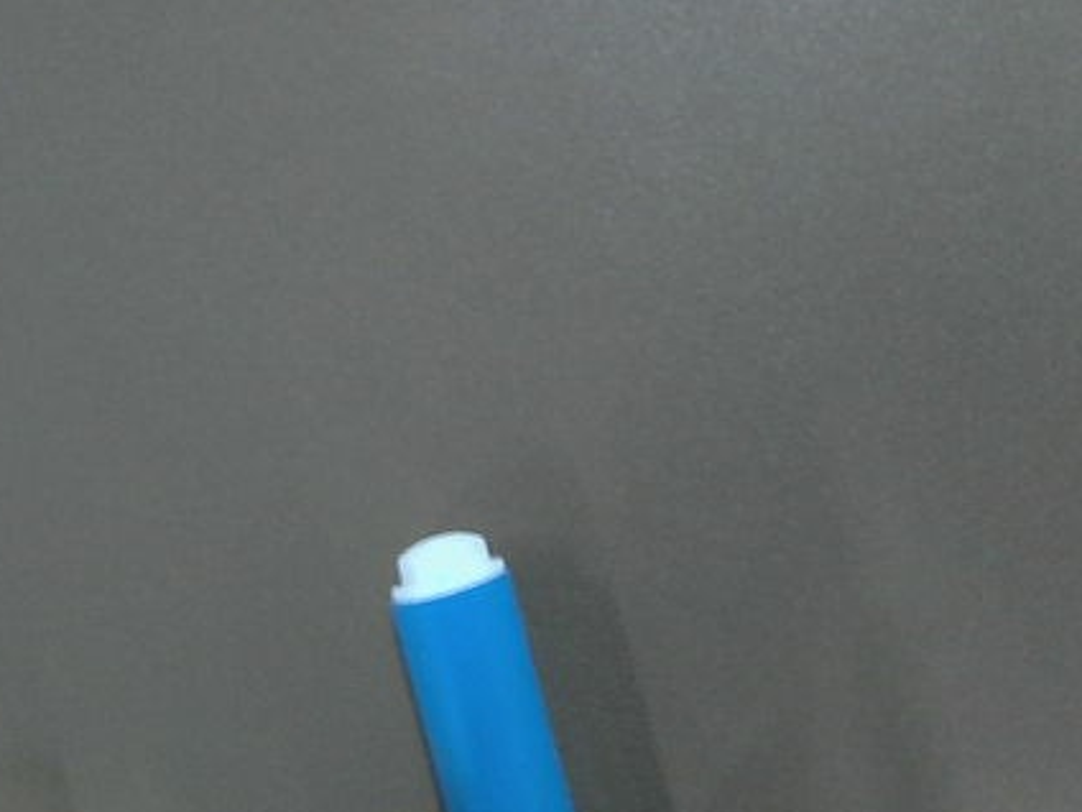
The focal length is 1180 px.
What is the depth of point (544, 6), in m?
0.172
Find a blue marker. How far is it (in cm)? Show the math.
Position in the image: (506, 795)
Edge pixels: (422, 726), (540, 694)
Span in pixels = √((540 - 422)² + (726 - 694)²) = 122 px
Actual span ≈ 1.6 cm
Depth = focal length × actual span / span in pixels = 1180 × 1.6 / 122 = 15.5 cm
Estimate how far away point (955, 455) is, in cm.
15.6
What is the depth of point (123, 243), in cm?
17.6
